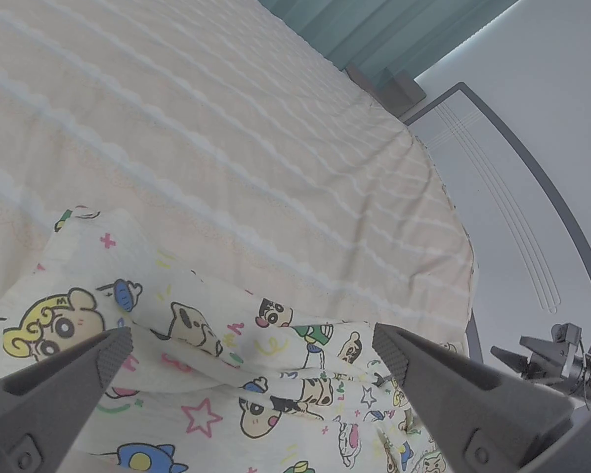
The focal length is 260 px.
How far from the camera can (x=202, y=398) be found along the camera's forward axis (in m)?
0.140

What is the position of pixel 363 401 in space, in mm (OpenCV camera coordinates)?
(71, 163, 236)

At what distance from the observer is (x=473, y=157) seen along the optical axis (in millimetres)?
954

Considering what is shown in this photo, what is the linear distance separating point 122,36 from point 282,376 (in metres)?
0.419

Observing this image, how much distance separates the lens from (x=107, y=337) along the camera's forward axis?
0.238 ft

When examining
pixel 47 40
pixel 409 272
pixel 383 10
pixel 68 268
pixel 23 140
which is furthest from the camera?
pixel 383 10

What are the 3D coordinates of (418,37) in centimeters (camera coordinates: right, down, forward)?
(78.6, -113.6, 120.3)

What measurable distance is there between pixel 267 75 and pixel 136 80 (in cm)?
31.6

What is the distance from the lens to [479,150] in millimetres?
947

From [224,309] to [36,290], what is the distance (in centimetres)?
12.8

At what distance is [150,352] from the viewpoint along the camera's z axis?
0.127m

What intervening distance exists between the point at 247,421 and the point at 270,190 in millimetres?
235

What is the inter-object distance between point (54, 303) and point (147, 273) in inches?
2.06

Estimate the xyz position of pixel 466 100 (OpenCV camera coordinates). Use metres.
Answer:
(0.870, -0.631, 1.060)

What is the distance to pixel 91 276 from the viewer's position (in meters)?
0.094

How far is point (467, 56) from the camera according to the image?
1129mm

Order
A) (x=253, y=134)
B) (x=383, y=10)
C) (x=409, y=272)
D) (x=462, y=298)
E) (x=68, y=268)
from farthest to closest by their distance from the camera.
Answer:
(x=383, y=10) → (x=462, y=298) → (x=409, y=272) → (x=253, y=134) → (x=68, y=268)

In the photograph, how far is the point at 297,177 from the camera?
362 mm

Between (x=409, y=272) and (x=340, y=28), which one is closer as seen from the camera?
(x=409, y=272)

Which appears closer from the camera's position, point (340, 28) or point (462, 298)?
point (462, 298)

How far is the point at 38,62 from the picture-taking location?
0.428 feet

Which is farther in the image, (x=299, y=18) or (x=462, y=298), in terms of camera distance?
(x=299, y=18)

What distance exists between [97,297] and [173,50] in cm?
36.0
